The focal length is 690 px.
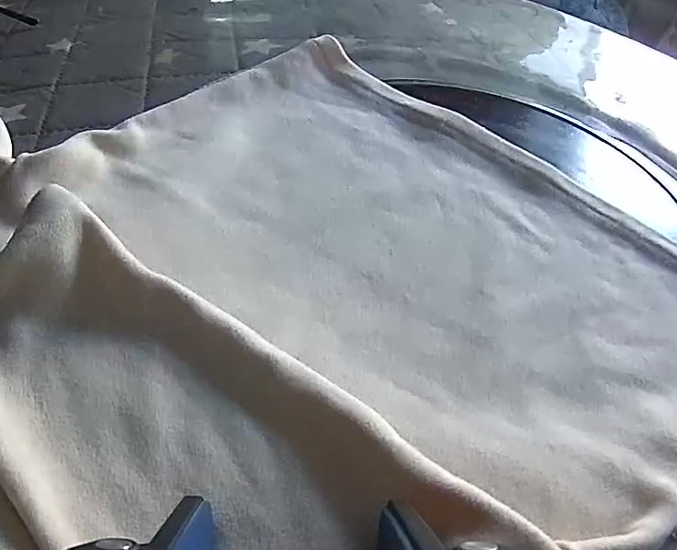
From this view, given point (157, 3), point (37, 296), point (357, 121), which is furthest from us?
point (157, 3)

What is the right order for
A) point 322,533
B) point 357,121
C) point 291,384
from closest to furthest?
1. point 322,533
2. point 291,384
3. point 357,121

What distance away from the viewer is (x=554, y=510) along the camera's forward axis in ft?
0.581

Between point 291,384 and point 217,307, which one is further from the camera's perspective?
point 217,307

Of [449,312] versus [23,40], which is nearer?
[449,312]

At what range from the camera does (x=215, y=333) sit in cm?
20.0

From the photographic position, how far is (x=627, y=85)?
18.00 inches

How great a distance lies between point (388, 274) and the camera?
0.844 feet

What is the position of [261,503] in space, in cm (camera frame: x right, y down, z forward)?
(-2.0, 5.9, 16.9)

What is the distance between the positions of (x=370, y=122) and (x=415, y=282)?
0.125m

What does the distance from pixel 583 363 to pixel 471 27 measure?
0.347 metres

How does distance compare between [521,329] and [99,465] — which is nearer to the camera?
[99,465]

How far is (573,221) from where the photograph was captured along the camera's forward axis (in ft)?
0.994

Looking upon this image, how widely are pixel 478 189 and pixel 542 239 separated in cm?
4.2

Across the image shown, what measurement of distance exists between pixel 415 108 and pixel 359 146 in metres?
0.053

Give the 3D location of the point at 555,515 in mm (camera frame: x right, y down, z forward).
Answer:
(62, 65, 176)

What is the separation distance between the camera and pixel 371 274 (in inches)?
10.09

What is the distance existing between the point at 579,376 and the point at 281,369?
108mm

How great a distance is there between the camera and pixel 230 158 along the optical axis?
0.309 metres

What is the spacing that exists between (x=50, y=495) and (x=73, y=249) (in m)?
0.091

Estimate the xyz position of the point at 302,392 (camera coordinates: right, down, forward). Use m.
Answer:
(-0.010, 0.032, 0.187)

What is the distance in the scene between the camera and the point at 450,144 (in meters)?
0.341

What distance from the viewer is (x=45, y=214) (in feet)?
0.739
